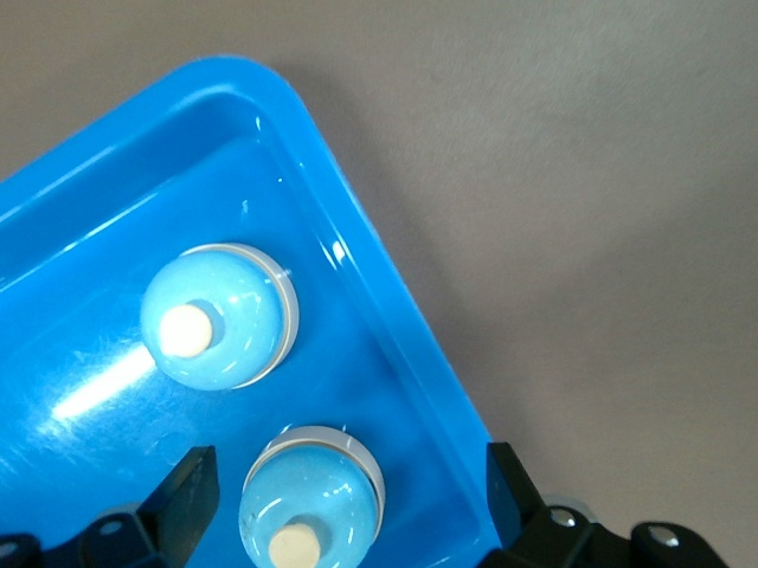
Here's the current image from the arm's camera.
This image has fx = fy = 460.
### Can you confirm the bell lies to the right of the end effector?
no

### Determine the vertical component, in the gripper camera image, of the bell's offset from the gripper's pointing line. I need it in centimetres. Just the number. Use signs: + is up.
-2.5

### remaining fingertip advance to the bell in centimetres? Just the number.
1.3

